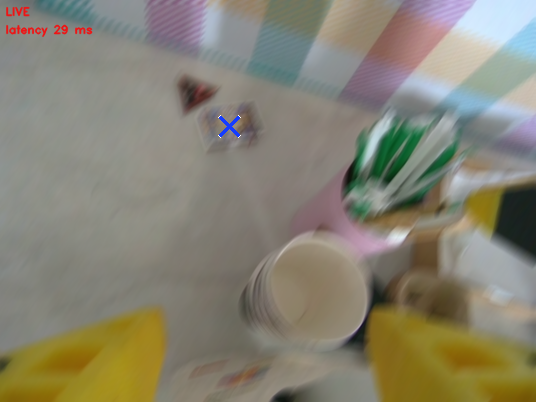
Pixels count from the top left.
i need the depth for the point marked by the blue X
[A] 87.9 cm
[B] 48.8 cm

B

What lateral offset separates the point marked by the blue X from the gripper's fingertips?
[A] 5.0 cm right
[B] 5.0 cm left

B

